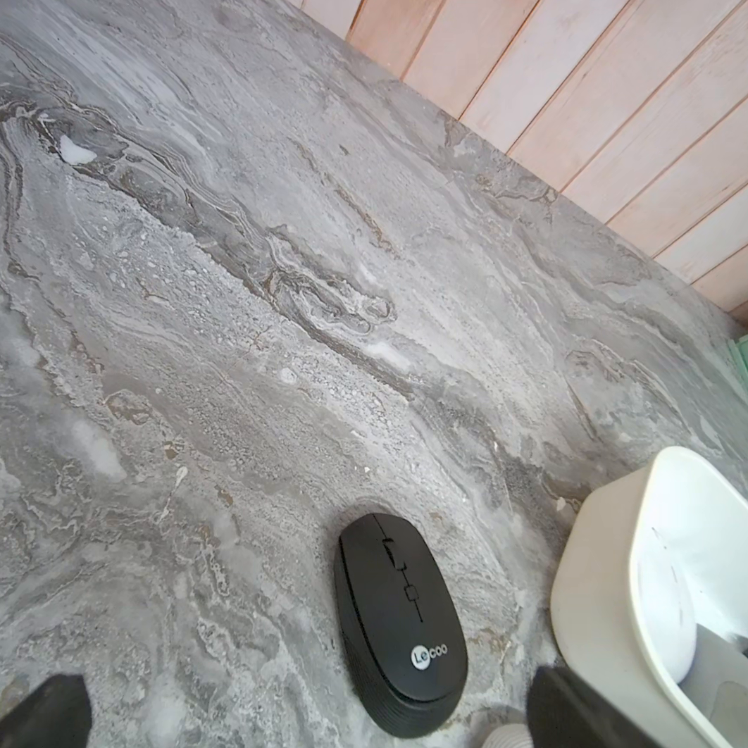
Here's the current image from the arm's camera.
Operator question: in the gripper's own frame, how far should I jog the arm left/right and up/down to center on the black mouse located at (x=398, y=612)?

It's 4.1cm to the right and 8.4cm down in the gripper's frame.

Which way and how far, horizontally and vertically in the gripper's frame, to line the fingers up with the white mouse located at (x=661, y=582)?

The alignment correction needed for the white mouse located at (x=661, y=582) in the end effector's frame is 21.4cm to the right and 12.5cm down.

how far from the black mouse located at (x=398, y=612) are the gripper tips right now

About 13.2cm straight-line.

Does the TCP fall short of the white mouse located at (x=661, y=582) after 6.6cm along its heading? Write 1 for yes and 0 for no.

1

